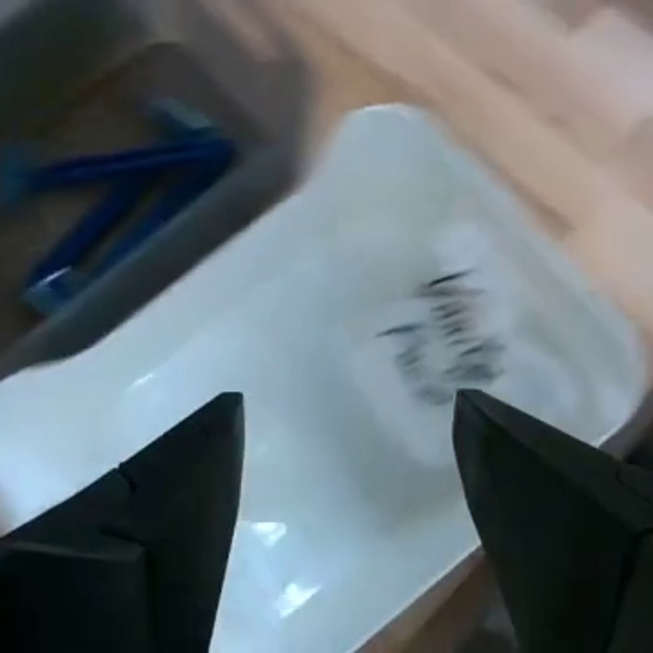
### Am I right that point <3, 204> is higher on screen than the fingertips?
yes

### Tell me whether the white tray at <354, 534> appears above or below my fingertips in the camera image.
below

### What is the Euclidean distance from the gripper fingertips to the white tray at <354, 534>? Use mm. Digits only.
163

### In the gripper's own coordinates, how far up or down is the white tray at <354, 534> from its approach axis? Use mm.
down 118

